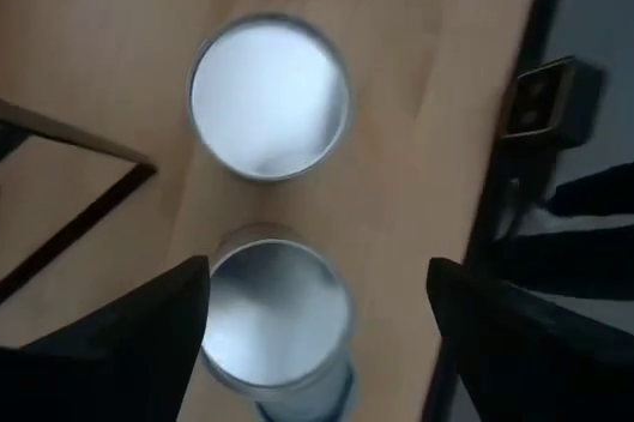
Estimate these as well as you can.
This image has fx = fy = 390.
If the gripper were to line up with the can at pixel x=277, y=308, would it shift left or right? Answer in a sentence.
That's left.
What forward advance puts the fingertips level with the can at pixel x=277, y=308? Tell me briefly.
4.0cm more.
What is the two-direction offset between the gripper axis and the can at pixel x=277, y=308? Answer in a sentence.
Move 1.6cm to the left and 3.8cm down.
